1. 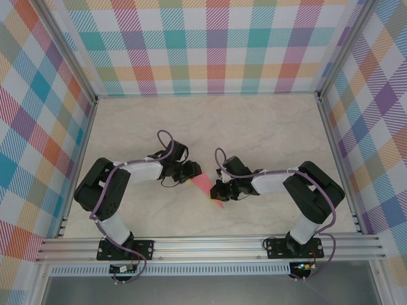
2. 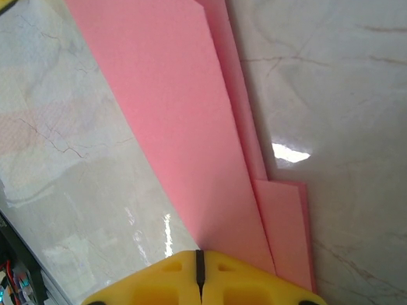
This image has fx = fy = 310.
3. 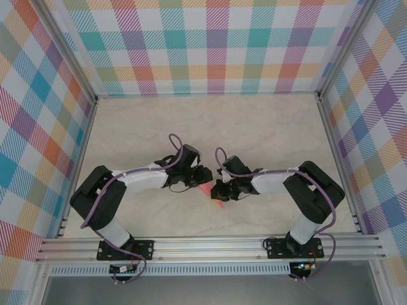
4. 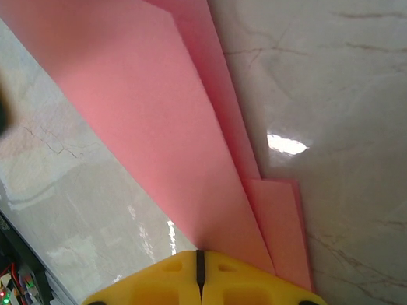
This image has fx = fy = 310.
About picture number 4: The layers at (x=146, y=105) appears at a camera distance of 3.0 inches.
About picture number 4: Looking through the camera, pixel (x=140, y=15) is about 2.6 inches away.
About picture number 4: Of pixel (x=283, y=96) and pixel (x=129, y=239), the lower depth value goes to pixel (x=283, y=96).
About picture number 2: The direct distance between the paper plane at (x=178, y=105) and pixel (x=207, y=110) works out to 0.4 inches.
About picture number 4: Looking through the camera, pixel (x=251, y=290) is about 2.7 inches away.
